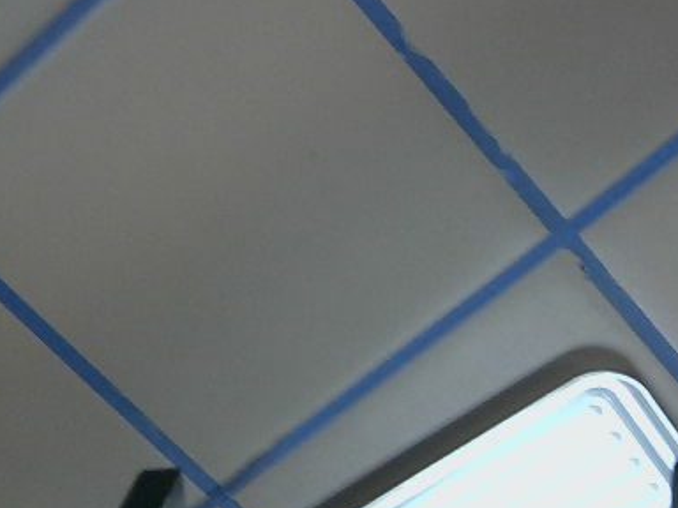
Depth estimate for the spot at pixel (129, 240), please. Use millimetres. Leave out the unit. 421
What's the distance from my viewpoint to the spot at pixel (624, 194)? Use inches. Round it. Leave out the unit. 16
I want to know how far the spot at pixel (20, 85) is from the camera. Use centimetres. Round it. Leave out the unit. 40
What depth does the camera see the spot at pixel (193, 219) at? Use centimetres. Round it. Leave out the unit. 42
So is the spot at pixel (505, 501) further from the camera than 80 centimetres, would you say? No
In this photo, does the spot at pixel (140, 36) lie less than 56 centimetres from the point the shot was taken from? Yes
